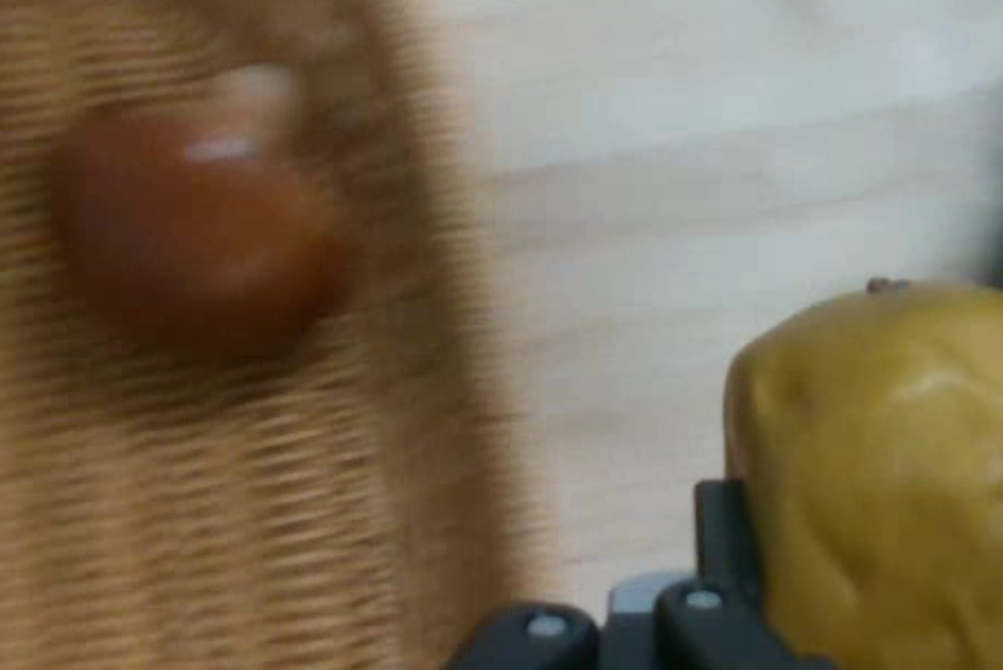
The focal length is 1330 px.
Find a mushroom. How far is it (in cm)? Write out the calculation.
Location: (197, 224)
Edges: (160, 110), (250, 357)
Apparent size = sqrt((250 - 160)**2 + (357 - 110)**2) = 263 px
Actual size ~ 6.5 cm
Depth = focal length * actual size / apparent size = 1330 * 6.5 / 263 = 32.9 cm
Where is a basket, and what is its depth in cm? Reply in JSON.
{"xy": [226, 595], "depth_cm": 34.4}
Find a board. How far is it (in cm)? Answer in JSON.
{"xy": [712, 23], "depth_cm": 39.0}
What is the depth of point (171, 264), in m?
0.320
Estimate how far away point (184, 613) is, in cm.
34.3
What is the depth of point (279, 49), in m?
0.355
